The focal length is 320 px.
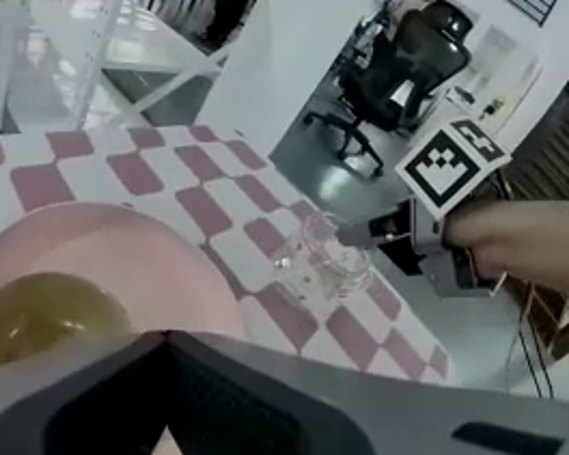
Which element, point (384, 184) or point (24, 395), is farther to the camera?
point (384, 184)

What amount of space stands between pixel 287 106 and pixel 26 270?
0.97 meters

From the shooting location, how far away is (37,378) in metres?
0.06

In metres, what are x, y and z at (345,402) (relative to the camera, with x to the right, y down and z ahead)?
(0.015, 0.039, 0.075)

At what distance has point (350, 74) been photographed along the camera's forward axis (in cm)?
209.6

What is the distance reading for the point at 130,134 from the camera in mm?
455

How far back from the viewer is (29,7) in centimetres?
67.6

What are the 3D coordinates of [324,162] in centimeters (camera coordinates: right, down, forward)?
(26.1, -40.3, 211.9)

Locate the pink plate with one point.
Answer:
(121, 262)

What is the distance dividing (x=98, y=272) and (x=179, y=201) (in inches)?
6.89

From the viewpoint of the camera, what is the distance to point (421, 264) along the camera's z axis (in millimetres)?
355

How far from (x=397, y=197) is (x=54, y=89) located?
2.31 metres

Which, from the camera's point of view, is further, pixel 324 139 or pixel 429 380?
pixel 324 139

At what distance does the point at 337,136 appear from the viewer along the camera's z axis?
103.14 inches

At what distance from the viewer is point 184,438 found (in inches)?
3.73

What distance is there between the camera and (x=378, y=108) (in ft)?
6.68

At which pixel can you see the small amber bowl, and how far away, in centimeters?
(44, 322), 20.1 centimeters

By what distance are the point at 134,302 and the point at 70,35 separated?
2.679 feet

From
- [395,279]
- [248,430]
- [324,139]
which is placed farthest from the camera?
[324,139]
